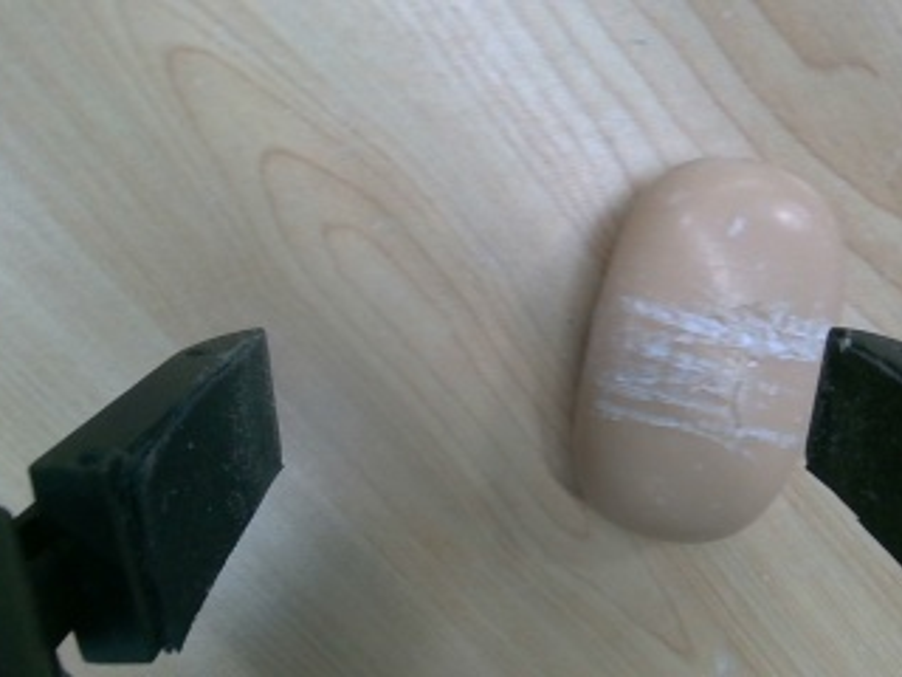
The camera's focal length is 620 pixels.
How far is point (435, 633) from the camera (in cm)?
16.3
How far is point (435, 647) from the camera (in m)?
0.164
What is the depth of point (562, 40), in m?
0.145
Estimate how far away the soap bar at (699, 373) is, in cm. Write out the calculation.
Physical size: about 8.8 cm
Endpoints: (656, 538), (755, 164)
Size in pixels = sqrt((755 - 656)^2 + (538 - 164)^2) = 387 px
Depth = focal length * physical size / size in pixels = 620 * 8.8 / 387 = 14.1 cm
